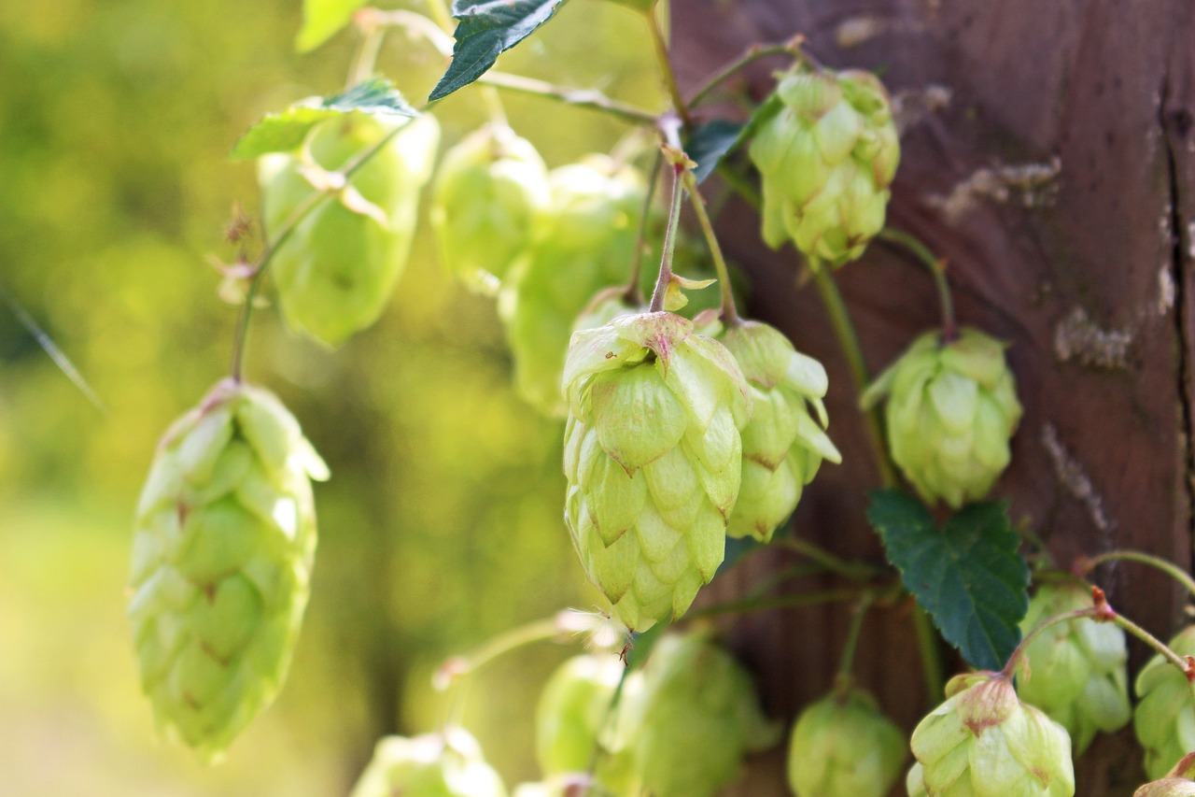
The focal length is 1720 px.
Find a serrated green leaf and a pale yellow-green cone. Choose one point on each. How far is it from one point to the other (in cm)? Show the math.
Serrated green leaf: pixel (959, 571), depth ≈ 20.9 cm
Pale yellow-green cone: pixel (221, 562), depth ≈ 21.5 cm
Difference across the image ≈ 9.1 cm
Depth difference = 21.5 - 20.9 = 0.6 cm
Total distance = √(difference across the image² + depth difference²) = √(9.1² + 0.6²) = 9.1 cm
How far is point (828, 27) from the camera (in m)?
0.240
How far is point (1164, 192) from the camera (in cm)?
20.9
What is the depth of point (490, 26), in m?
0.183
